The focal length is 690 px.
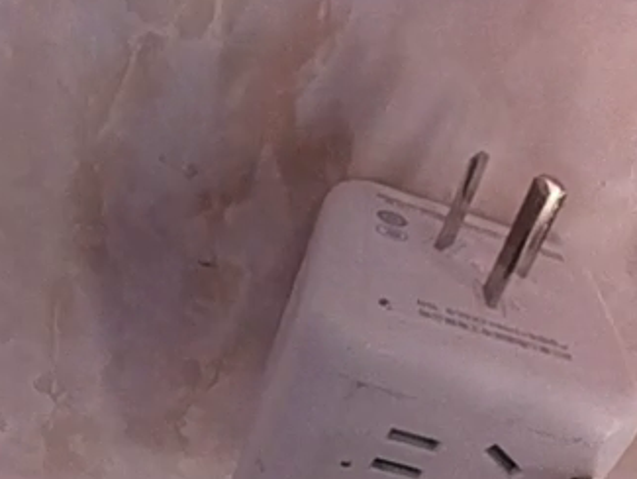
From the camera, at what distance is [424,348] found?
0.092 meters

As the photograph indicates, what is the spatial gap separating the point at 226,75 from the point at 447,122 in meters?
0.045

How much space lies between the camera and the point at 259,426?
106mm

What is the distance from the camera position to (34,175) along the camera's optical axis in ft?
0.490

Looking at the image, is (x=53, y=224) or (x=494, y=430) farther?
(x=53, y=224)

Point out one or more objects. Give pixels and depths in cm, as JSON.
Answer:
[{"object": "white cube adapter", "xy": [428, 409], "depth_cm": 9.5}]

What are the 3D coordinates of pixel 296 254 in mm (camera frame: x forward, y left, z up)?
(151, 5, -3)

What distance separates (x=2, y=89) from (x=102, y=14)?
0.101 feet

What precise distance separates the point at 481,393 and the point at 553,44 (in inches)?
2.77

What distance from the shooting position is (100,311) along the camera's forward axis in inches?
6.45

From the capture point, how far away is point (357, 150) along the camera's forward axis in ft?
0.456

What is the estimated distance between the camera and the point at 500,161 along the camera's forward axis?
0.449 ft

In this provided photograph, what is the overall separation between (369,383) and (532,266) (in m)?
0.045

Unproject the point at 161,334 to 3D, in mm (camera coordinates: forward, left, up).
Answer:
(165, 38, -23)

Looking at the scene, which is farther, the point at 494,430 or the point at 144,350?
the point at 144,350

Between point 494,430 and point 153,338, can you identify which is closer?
point 494,430

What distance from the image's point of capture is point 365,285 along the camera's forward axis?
0.100 meters

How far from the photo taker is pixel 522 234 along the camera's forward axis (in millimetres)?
108
